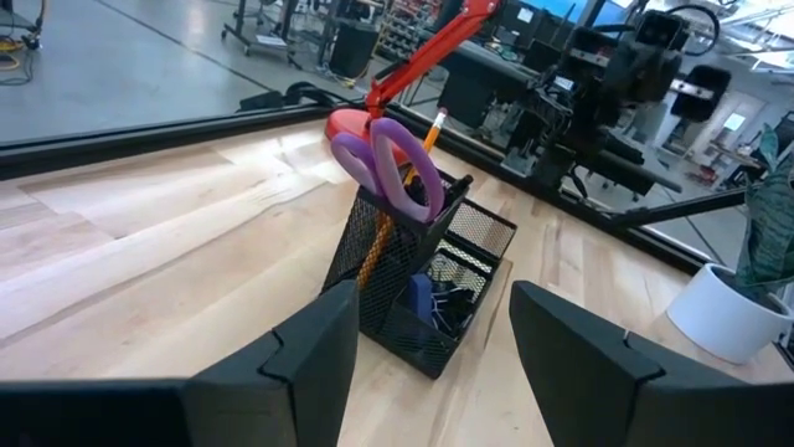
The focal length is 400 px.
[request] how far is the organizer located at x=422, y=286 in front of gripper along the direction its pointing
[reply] 7.0 in
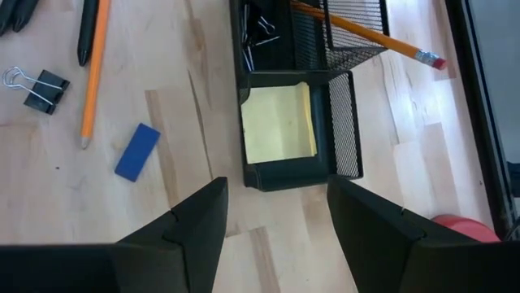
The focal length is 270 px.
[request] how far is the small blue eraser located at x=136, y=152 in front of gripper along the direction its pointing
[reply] 4.8 in
